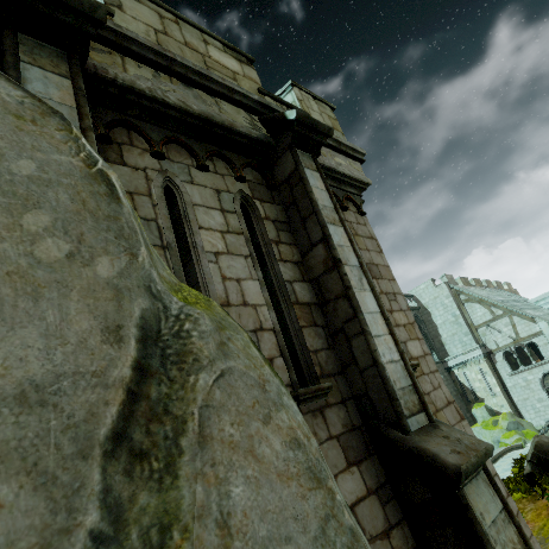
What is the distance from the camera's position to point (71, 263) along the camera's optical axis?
118 cm

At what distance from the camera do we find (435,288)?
33526mm

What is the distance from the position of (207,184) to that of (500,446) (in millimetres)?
27911

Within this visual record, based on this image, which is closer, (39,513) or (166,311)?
(39,513)

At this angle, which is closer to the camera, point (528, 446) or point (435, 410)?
point (435, 410)

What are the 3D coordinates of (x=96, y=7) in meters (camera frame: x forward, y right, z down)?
(3.42, -1.47, -2.24)

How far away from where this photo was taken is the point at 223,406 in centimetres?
119

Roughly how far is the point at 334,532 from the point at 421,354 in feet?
15.8

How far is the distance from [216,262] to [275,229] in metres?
1.17

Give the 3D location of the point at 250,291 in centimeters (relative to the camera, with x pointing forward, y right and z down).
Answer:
(402, -24, 18)

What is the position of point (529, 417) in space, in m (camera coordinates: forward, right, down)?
(27.80, 20.13, 11.28)

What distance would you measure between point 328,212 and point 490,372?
30.9 m

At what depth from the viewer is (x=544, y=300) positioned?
120 feet

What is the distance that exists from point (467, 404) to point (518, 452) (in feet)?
34.9

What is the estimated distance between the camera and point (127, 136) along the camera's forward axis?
4092mm

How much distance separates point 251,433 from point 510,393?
35.0 metres

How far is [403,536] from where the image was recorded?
11.4ft

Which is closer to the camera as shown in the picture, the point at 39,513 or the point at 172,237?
the point at 39,513

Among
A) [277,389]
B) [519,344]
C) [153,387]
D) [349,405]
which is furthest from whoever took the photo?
[519,344]

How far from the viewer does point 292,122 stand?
5115mm

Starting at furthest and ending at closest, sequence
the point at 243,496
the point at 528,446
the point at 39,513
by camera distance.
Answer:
the point at 528,446, the point at 243,496, the point at 39,513

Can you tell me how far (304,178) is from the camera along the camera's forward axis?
4989mm

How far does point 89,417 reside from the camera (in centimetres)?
100
